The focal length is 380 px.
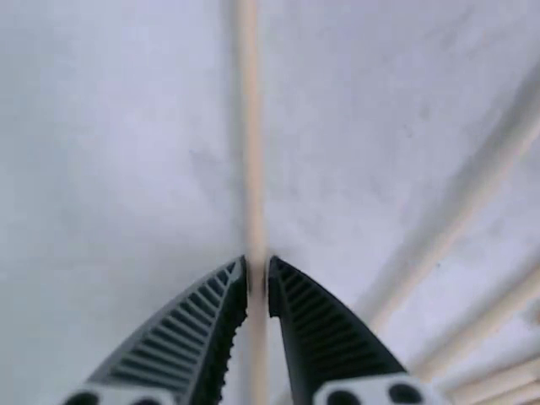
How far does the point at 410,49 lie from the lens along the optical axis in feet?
0.369

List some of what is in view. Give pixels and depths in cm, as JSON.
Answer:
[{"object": "single chopstick", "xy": [246, 126], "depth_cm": 12.5}]

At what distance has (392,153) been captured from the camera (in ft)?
0.397

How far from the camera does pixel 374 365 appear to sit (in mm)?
86

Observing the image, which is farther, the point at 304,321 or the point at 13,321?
the point at 13,321

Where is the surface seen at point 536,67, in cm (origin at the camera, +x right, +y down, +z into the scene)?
(7.6, -3.9, 10.9)

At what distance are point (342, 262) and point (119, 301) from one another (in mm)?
86

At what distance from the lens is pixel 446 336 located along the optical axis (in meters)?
0.134

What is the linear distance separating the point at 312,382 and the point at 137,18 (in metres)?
0.115

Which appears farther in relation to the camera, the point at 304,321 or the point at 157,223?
the point at 157,223

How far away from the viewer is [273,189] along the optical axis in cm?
12.9

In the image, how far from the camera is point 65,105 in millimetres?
129

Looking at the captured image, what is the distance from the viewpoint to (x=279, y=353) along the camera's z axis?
14.2 cm

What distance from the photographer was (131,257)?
5.59 inches

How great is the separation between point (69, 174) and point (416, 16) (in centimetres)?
12.4

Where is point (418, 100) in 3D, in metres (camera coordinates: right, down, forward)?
(0.045, -0.031, 0.116)

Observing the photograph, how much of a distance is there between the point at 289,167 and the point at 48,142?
85 mm
